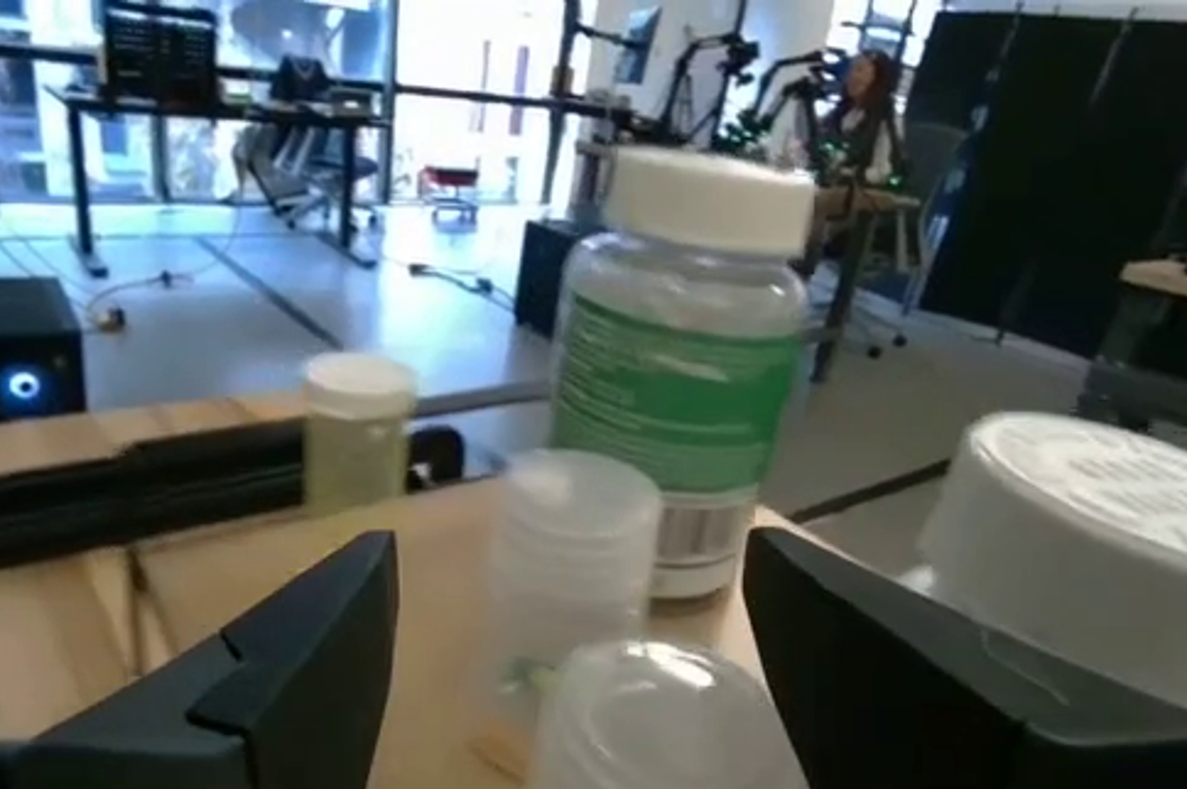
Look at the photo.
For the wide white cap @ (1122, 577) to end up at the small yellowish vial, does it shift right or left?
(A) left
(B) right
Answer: A
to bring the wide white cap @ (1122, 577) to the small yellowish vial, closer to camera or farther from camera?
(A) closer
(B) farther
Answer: B
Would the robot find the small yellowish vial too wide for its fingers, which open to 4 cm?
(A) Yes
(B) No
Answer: B
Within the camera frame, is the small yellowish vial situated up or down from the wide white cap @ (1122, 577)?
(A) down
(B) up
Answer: B
